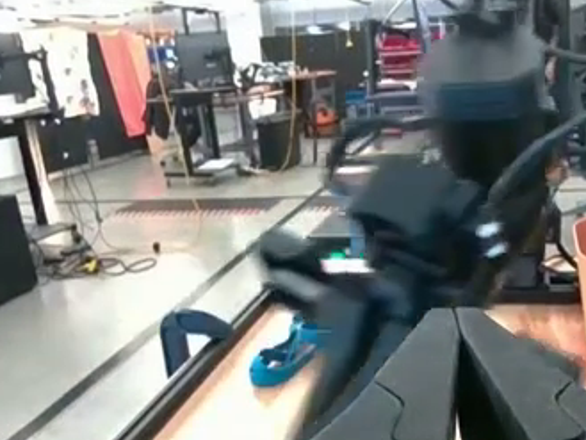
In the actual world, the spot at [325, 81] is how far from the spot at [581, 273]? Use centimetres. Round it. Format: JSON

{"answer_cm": 530}

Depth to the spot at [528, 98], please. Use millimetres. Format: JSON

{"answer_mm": 257}

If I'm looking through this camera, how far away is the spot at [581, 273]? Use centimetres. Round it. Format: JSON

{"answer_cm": 59}

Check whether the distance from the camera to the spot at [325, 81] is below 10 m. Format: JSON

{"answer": true}

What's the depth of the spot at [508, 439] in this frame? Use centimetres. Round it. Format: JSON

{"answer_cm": 7}

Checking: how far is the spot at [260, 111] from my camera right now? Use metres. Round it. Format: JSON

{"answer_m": 5.89}

